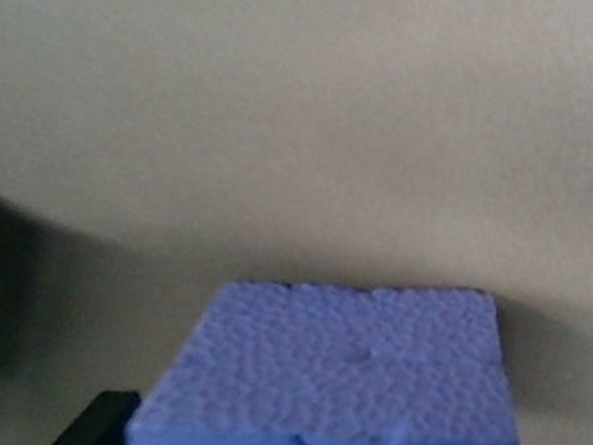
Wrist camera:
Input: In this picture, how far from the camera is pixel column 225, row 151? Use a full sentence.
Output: From the lens, pixel column 225, row 151 is about 17 centimetres away.
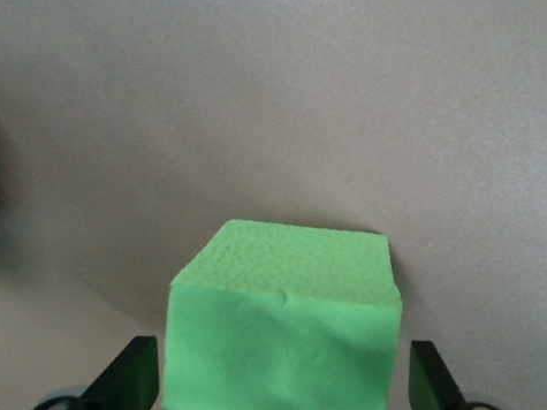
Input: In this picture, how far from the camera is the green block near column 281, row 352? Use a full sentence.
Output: From the lens, the green block near column 281, row 352 is about 11 centimetres away.
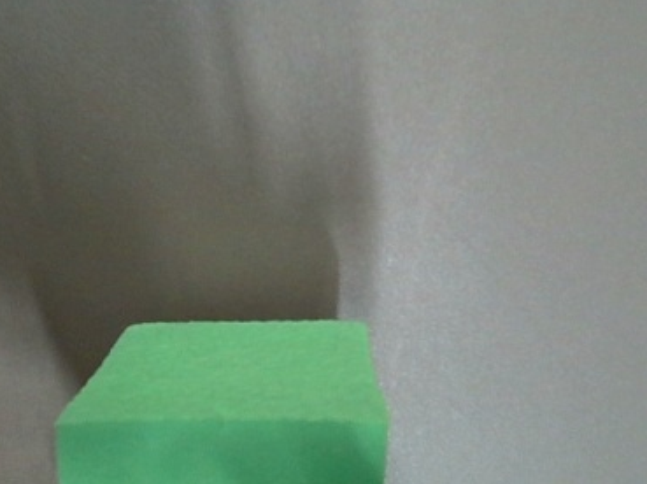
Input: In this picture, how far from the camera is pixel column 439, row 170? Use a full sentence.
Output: From the lens, pixel column 439, row 170 is about 18 centimetres away.
